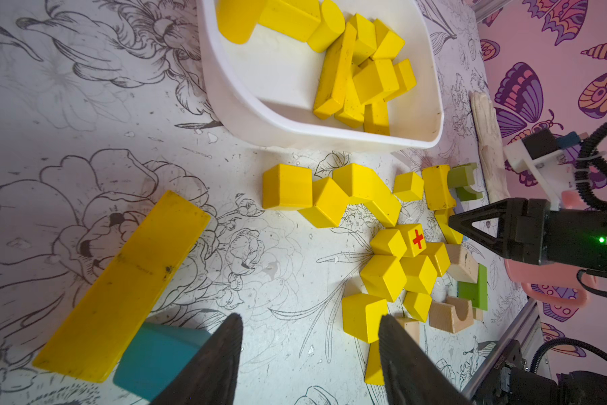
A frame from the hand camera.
> In the camera view, which horizontal direction from the gripper is the teal block at (157, 353) in?
(1) right
(2) left
(2)
> which side of the image does the long yellow bar at (122, 284) need to move toward to line up with the gripper?
(1) right
(2) left
(1)
> which way does the teal block at (157, 353) move in the image to get to the long yellow bar at (122, 284), up or down?
(1) down
(2) up
(2)
